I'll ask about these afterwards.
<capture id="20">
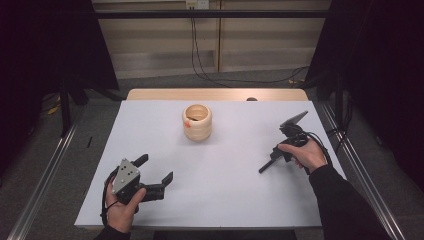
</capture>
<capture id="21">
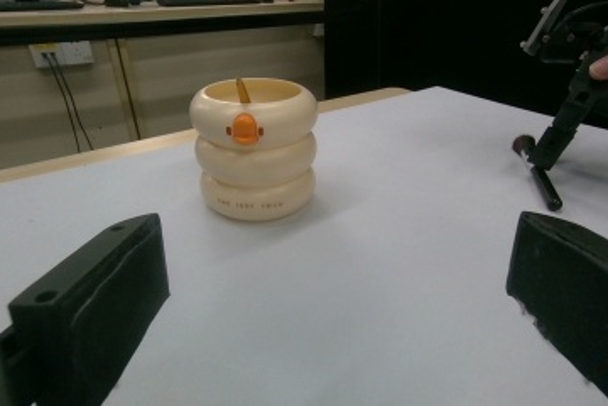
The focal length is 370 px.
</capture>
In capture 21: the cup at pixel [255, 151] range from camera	0.272 metres.
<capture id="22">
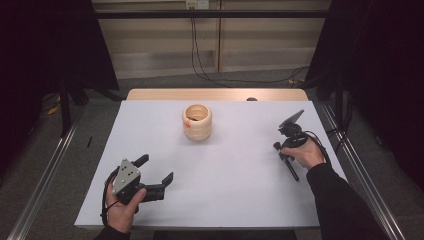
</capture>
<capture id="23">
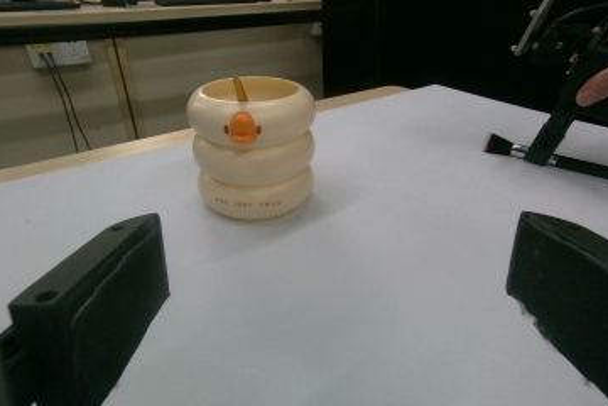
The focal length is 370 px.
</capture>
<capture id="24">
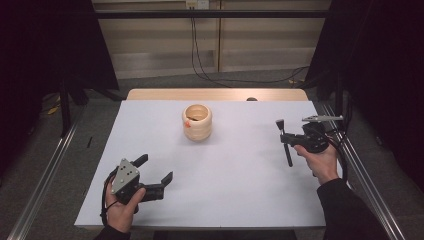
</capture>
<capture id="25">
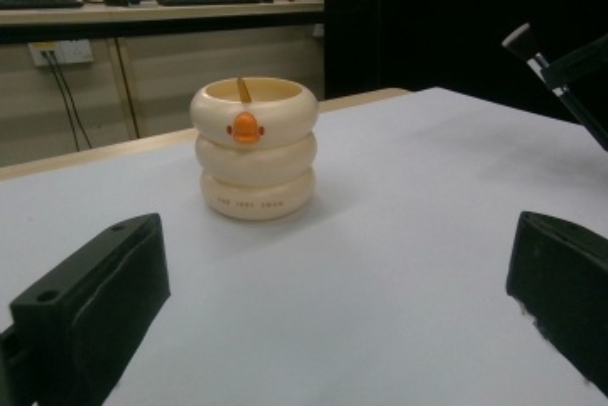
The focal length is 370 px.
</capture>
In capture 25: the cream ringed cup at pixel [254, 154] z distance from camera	0.272 metres.
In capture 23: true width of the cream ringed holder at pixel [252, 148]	0.096 metres.
